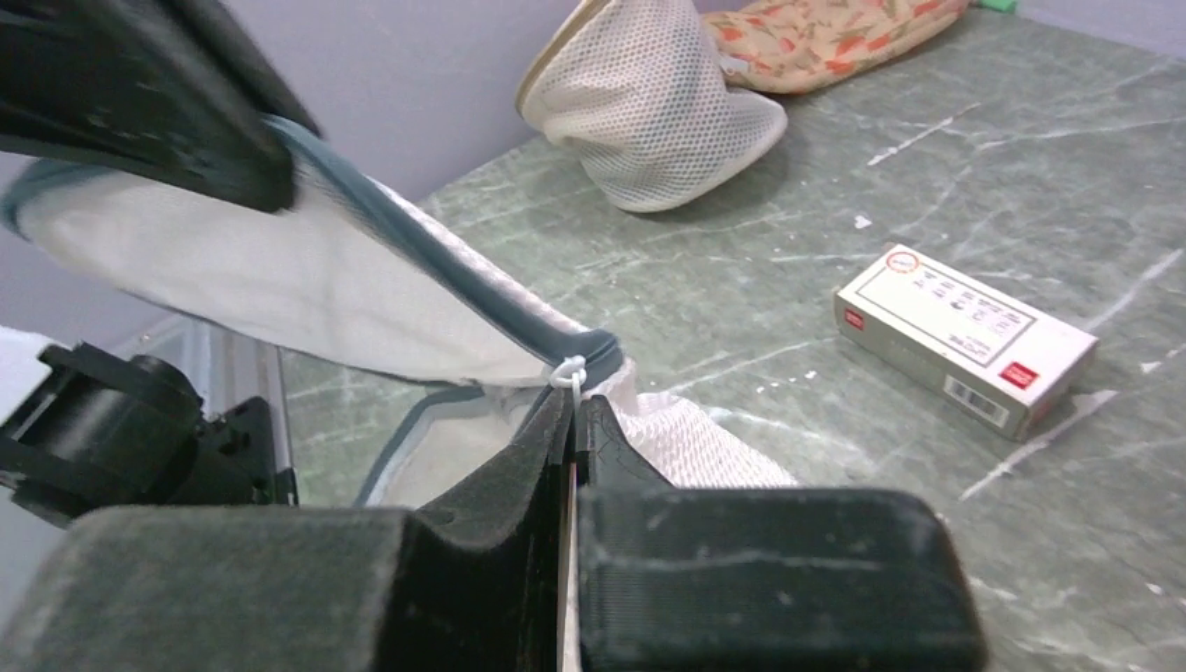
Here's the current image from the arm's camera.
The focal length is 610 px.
Q1. Estimate the camera's range to the small carton at pixel <967, 336>.
A1. 308 mm.

Q2. How wide is the small carton at pixel <967, 336> from the gripper's point of view?
A2. 62 mm.

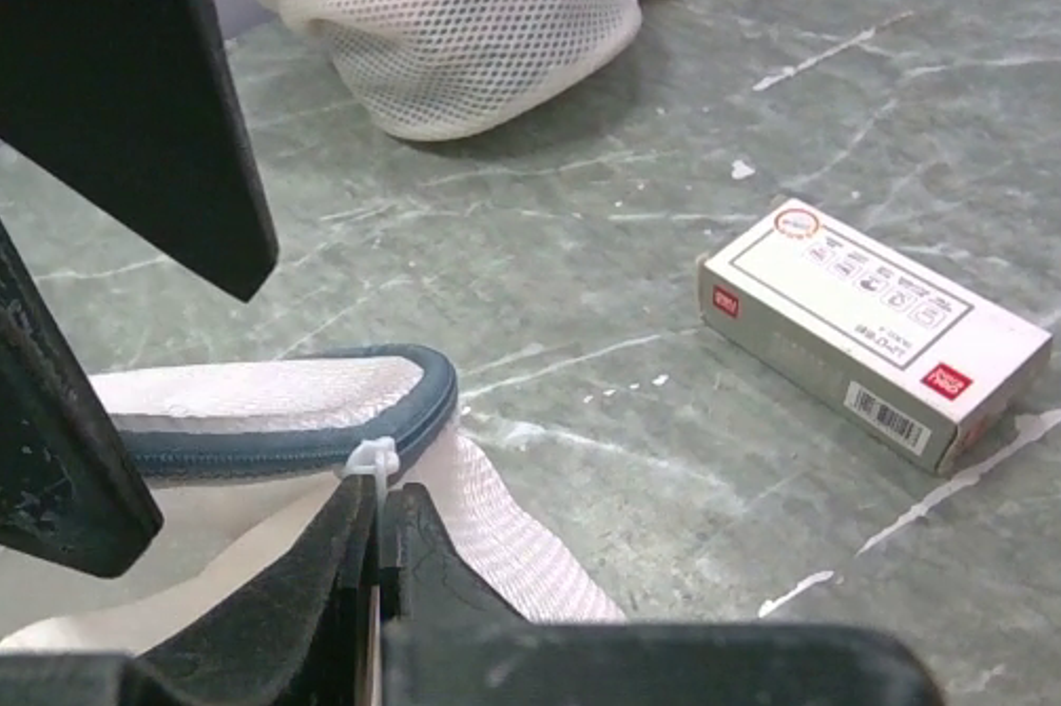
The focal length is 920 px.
Q3. Estimate the camera's range to the lid at pixel <237, 405>.
A3. 154 mm.

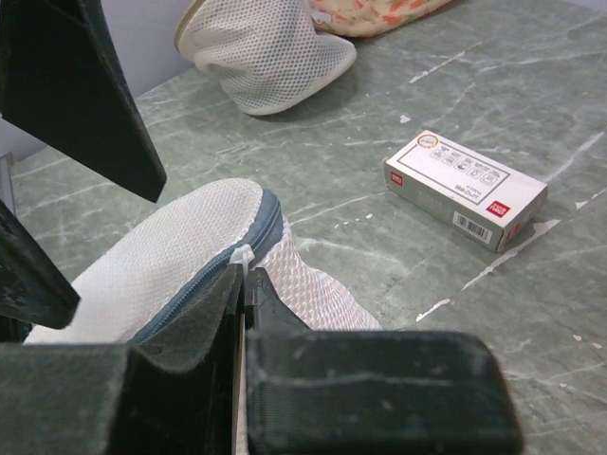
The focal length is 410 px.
Q4. Estimate the camera's range to the small box at pixel <465, 190>.
A4. 322 mm.

